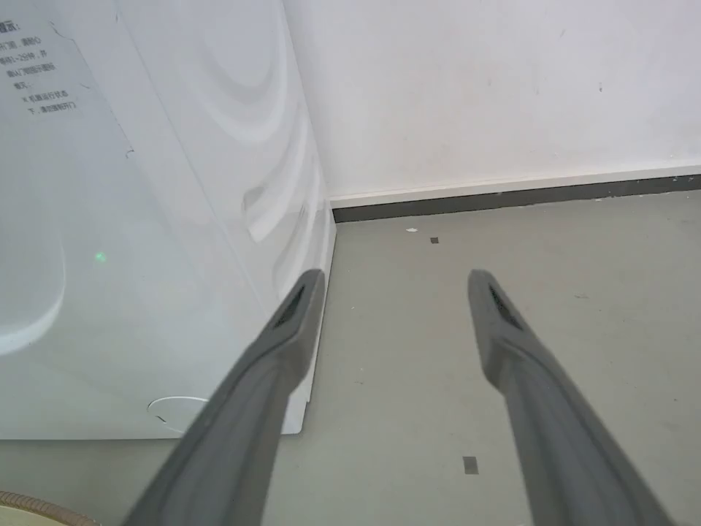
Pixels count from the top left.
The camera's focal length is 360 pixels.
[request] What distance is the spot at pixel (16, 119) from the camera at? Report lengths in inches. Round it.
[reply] 8 inches
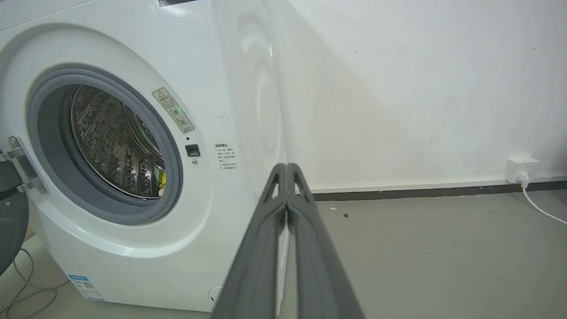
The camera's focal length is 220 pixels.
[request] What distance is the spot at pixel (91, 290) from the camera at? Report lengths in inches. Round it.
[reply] 24 inches
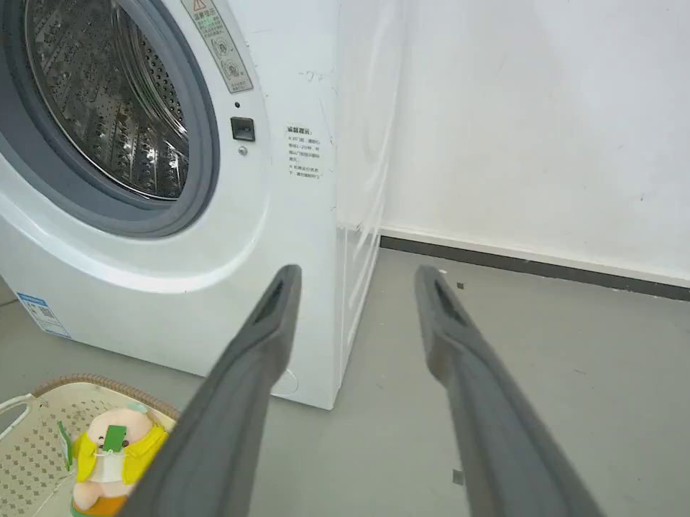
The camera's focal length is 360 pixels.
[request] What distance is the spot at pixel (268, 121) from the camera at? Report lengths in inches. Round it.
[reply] 12 inches
